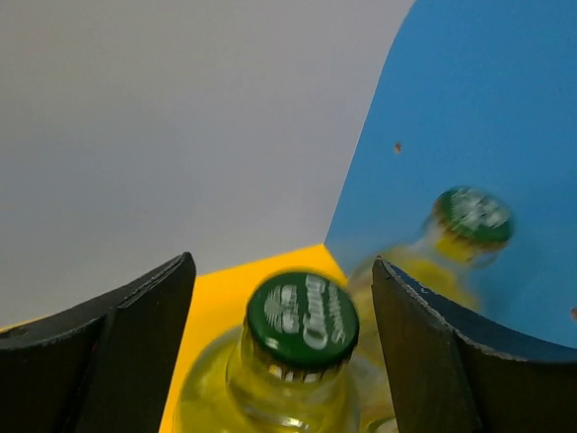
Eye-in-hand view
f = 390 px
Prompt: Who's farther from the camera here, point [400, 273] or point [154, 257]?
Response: Point [154, 257] is deeper.

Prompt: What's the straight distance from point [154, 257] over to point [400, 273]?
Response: ~19.3 cm

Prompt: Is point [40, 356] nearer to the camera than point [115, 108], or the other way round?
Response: The closer one is point [40, 356].

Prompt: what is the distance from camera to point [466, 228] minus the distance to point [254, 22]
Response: That's about -7.1 cm.

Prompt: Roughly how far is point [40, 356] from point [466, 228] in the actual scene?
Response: Roughly 11.1 cm in a straight line.

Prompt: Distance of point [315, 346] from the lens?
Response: Depth: 8.7 cm.

